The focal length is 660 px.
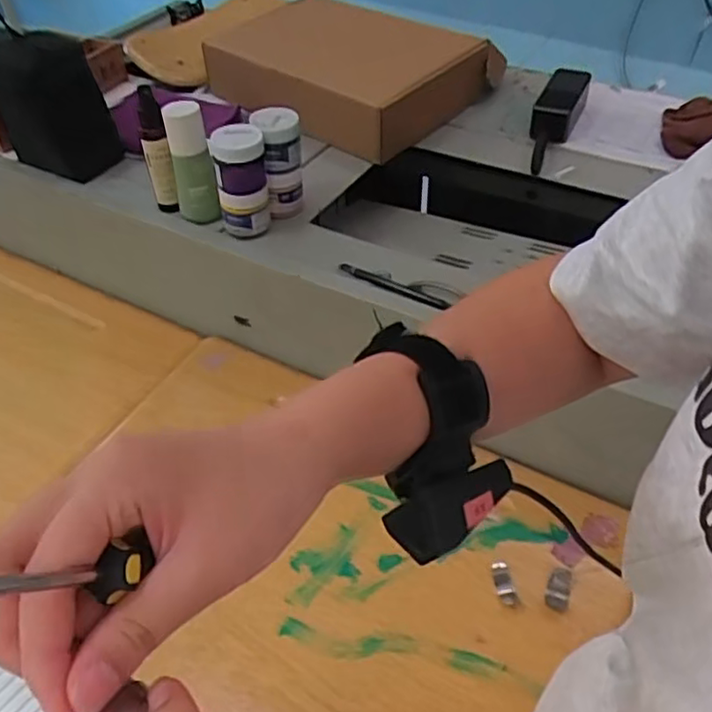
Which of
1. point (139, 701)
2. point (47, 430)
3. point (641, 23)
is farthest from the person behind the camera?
point (641, 23)

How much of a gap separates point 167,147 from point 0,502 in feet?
1.40

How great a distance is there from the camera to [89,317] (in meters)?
0.89

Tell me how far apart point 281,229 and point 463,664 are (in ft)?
1.65

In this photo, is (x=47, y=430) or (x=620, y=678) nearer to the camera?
(x=620, y=678)

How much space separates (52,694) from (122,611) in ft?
0.09

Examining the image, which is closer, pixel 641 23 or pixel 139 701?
pixel 139 701

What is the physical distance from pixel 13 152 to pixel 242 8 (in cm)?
42.4

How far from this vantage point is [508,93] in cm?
98.8

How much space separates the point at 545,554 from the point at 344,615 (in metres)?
0.20

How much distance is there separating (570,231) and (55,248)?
29.57 inches

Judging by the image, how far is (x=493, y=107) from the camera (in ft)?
3.15

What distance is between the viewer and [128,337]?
874 millimetres

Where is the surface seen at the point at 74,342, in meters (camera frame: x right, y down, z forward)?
(-0.372, -0.018, 0.866)

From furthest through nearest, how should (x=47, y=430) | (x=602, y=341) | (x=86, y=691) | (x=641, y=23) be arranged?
(x=641, y=23), (x=47, y=430), (x=602, y=341), (x=86, y=691)

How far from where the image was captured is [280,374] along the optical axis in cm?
80.0

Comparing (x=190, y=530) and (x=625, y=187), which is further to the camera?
(x=625, y=187)

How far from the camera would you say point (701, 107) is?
886mm

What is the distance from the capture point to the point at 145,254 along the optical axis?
32.10 inches

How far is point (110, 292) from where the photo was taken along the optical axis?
0.92 meters

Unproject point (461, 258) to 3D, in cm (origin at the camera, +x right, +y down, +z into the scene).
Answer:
(13.4, -12.4, 83.2)

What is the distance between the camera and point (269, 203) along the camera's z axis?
77.9 centimetres

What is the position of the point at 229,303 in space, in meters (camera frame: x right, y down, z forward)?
(-0.154, -0.064, 0.797)
